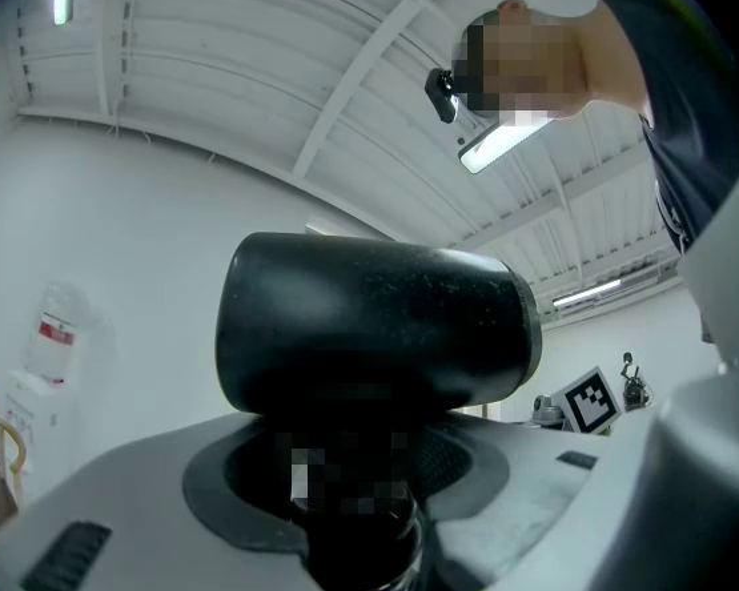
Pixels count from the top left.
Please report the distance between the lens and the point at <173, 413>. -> The point at <173, 413> sits about 26.5 in away.
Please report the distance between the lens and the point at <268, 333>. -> The point at <268, 333> sits about 2.5 in away.
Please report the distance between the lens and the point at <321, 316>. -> The point at <321, 316> sits about 2.7 in away.
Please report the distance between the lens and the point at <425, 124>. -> The point at <425, 124> sits about 49.3 in away.
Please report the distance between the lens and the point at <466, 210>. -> The point at <466, 210> sits about 78.1 in away.
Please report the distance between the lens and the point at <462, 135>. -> The point at <462, 135> sits about 50.9 in away.
